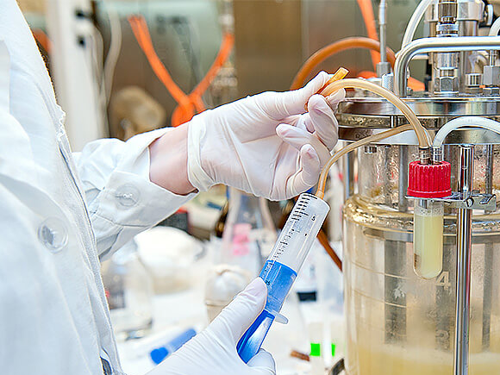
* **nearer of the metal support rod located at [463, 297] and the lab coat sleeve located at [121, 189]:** The metal support rod.
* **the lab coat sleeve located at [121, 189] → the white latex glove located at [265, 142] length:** 6 in.
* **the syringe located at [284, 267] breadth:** 1 in.
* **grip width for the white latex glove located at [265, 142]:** 4 in.
